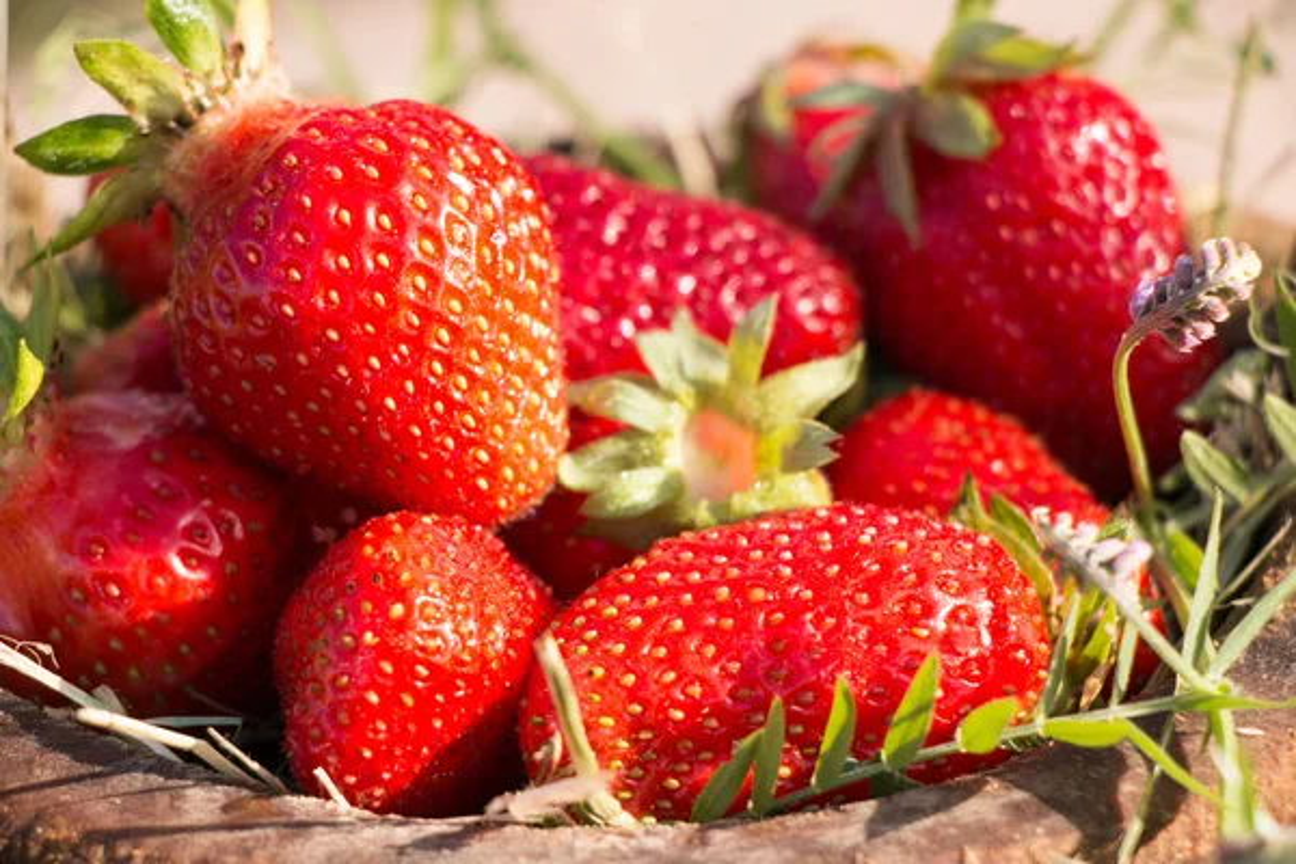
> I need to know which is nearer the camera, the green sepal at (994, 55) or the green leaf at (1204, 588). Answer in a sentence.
Of the green leaf at (1204, 588) and the green sepal at (994, 55), the one nearer the lens is the green leaf.
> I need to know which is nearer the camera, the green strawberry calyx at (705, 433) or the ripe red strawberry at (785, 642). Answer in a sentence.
Of the ripe red strawberry at (785, 642) and the green strawberry calyx at (705, 433), the one nearer the lens is the ripe red strawberry.
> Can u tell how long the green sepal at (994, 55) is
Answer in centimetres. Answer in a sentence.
Tip to tip, the green sepal at (994, 55) measures about 1.6 cm.
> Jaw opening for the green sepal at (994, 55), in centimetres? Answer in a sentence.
In reality, the green sepal at (994, 55) is 0.7 cm wide.
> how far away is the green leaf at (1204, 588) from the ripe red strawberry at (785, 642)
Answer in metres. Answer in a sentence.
The 3D distance between the ripe red strawberry at (785, 642) and the green leaf at (1204, 588) comes to 0.036 m.
